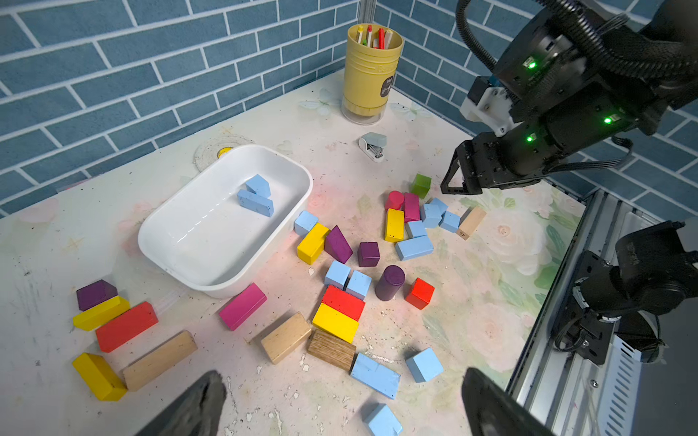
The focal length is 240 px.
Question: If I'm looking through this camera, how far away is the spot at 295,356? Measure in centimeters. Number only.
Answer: 32.5

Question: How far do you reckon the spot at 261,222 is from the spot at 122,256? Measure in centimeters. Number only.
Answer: 20.7

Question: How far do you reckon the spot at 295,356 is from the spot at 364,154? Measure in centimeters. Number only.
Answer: 40.5

